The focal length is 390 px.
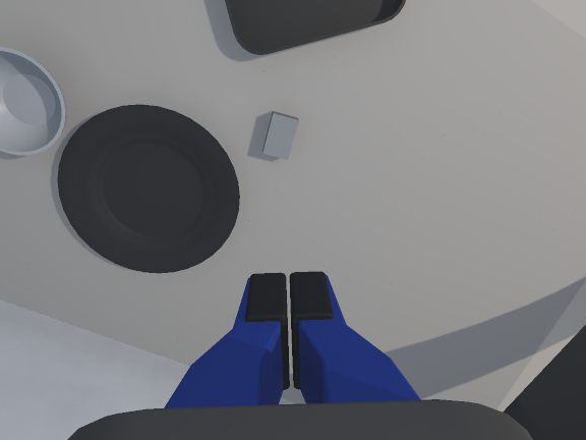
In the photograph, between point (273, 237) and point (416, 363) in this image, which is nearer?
point (273, 237)

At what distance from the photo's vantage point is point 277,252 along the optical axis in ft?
1.379

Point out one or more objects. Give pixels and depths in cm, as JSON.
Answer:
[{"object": "bowl", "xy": [10, 101], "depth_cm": 33.8}, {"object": "plate", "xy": [149, 188], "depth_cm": 37.8}, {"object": "block", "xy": [280, 134], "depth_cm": 35.3}]

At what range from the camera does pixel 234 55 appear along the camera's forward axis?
340 mm

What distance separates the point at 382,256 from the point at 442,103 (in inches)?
6.63

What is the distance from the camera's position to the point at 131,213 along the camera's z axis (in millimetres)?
387

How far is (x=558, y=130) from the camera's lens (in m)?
0.389

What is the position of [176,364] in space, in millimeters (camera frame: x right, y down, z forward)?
(-152, 188, 508)

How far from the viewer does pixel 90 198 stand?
372 mm

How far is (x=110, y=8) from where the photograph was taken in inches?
12.56

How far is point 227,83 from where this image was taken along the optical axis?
0.349 meters

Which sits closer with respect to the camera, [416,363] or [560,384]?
[416,363]

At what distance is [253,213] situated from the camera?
15.78 inches

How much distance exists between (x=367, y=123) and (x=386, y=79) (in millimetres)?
42

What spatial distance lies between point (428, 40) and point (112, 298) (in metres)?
0.415

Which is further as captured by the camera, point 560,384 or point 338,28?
point 560,384

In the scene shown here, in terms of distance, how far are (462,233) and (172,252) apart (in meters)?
0.311

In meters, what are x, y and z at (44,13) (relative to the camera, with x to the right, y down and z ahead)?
(-0.208, -0.173, 0.317)
